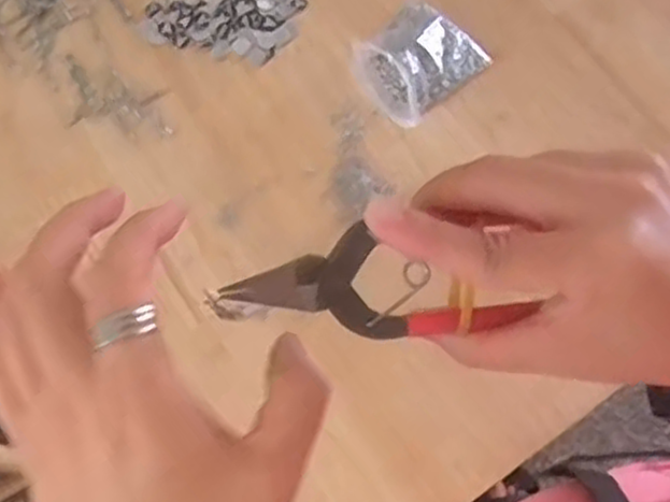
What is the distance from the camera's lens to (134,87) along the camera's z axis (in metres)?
0.691

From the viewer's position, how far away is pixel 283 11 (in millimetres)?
715

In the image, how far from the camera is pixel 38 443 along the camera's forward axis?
0.275m

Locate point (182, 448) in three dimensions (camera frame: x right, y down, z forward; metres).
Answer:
(-0.046, 0.060, 0.255)

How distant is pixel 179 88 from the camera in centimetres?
69.5

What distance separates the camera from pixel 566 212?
0.264 metres

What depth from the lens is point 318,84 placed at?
697mm

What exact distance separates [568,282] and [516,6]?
0.510m

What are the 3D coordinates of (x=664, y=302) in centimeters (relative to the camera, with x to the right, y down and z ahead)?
(10.8, 1.7, 26.6)

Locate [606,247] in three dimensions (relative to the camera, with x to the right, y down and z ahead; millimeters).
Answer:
(85, -1, 254)

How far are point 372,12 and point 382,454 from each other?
368 millimetres

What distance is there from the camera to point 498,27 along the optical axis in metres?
0.714

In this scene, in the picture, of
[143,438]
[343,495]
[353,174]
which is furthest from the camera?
[353,174]

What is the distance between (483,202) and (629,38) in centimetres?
51.0

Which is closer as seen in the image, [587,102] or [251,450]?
[251,450]

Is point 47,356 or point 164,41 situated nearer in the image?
point 47,356

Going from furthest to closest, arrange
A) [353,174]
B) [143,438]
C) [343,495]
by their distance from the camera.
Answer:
[353,174] > [343,495] > [143,438]

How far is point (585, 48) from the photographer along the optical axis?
0.701m

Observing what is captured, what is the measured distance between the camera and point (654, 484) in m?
0.494

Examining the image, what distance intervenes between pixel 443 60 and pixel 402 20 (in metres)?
0.052

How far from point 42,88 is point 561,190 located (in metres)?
0.536

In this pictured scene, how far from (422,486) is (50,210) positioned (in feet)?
1.156

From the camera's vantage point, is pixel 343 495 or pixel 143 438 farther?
pixel 343 495
